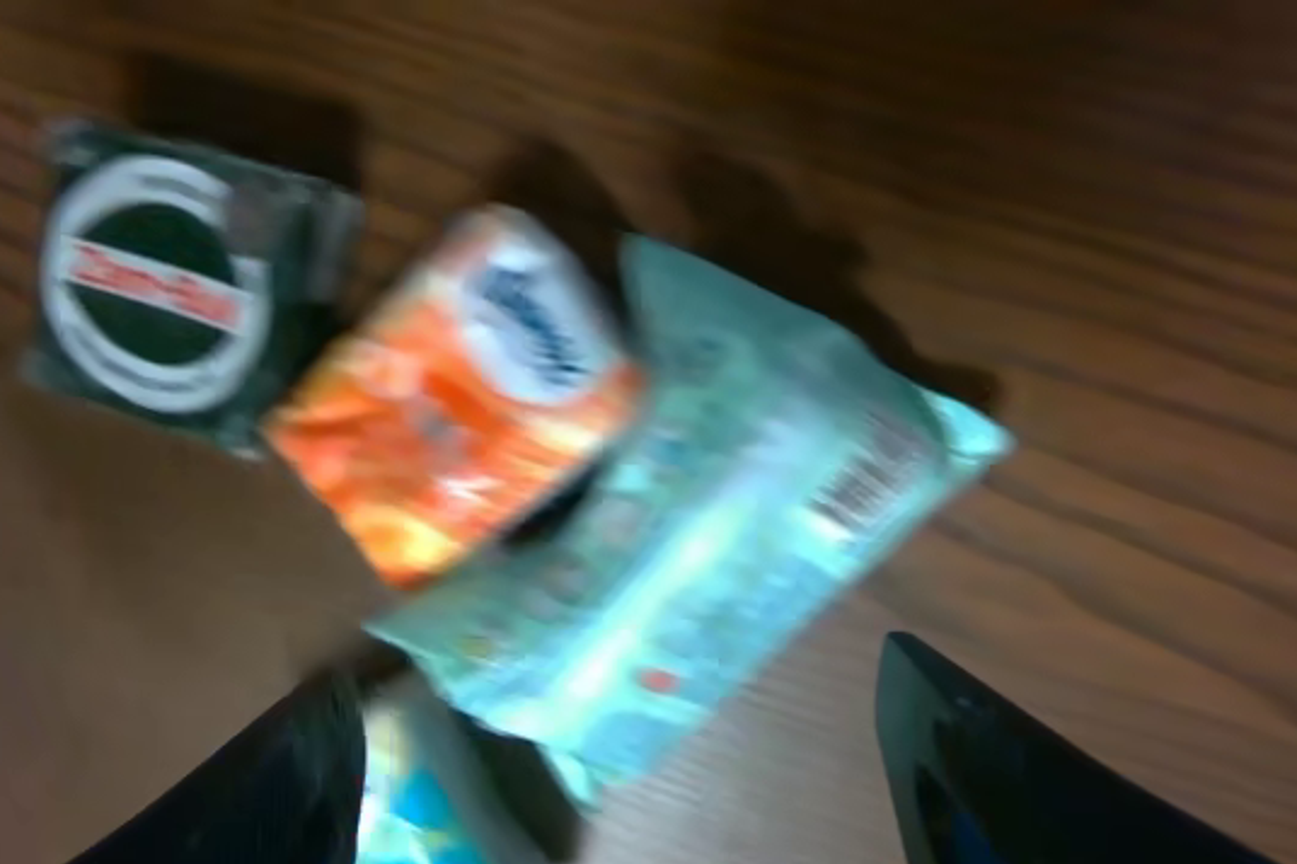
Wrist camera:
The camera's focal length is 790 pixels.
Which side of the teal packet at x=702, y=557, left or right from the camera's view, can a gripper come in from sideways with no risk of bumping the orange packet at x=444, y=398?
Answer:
right
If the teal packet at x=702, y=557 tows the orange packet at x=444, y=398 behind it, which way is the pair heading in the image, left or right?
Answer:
right
